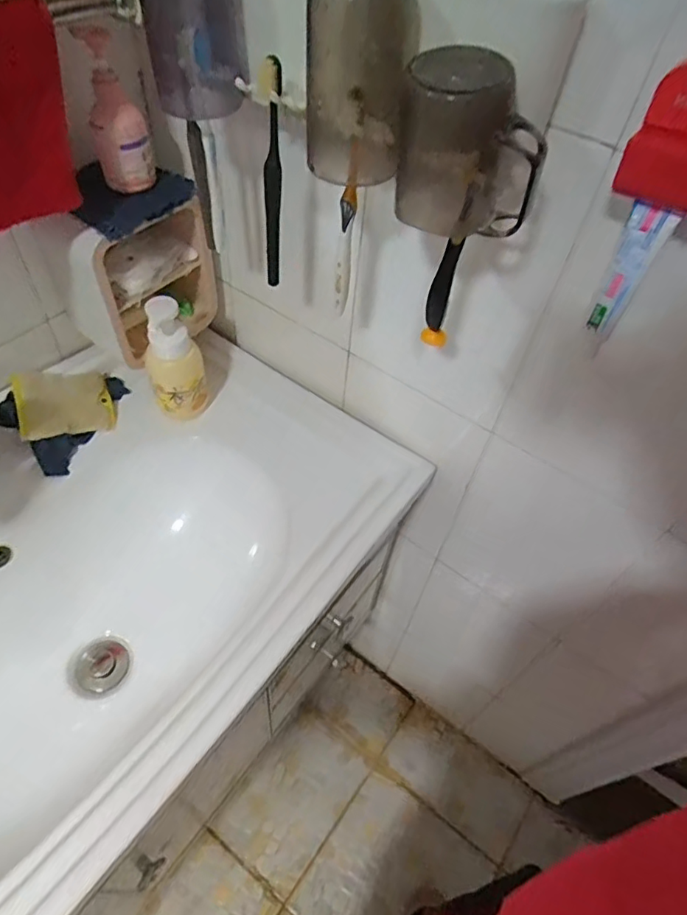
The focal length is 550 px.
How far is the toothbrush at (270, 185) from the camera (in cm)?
47.7
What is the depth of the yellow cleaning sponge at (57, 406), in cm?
68.8
